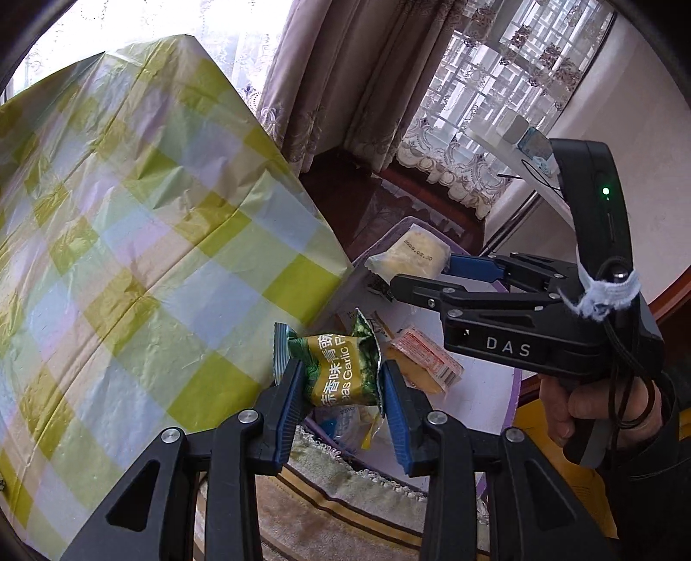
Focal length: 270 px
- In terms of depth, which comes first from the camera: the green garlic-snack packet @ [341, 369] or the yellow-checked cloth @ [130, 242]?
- the green garlic-snack packet
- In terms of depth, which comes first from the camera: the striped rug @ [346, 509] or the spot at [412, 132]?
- the striped rug @ [346, 509]
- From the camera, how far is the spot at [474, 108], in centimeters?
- 116 cm
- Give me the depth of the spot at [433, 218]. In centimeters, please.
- 170 cm
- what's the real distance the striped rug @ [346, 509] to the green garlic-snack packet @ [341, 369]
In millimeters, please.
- 87 mm
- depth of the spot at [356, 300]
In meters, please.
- 0.38 m
